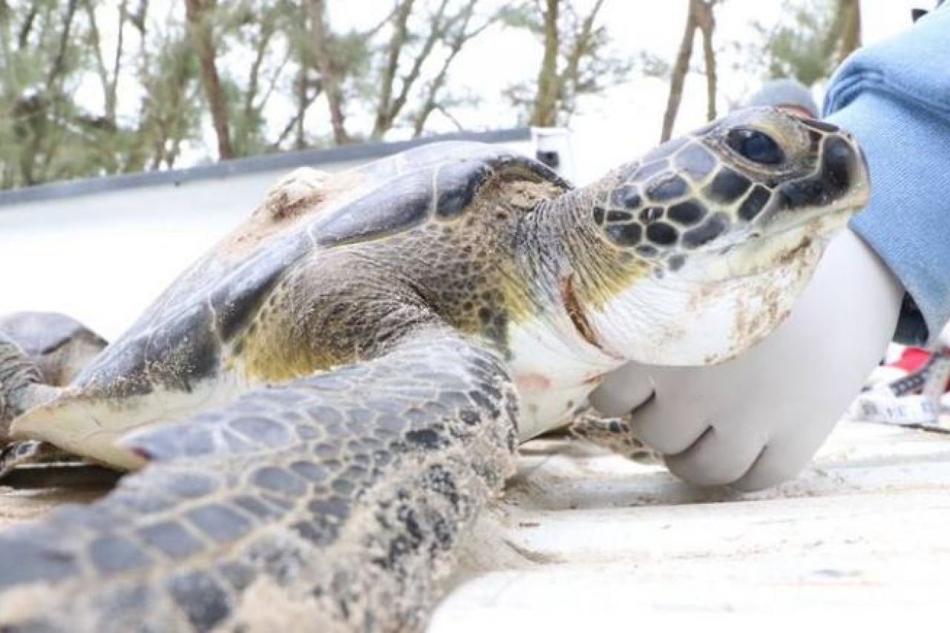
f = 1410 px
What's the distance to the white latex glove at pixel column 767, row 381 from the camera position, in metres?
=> Around 0.537 m.
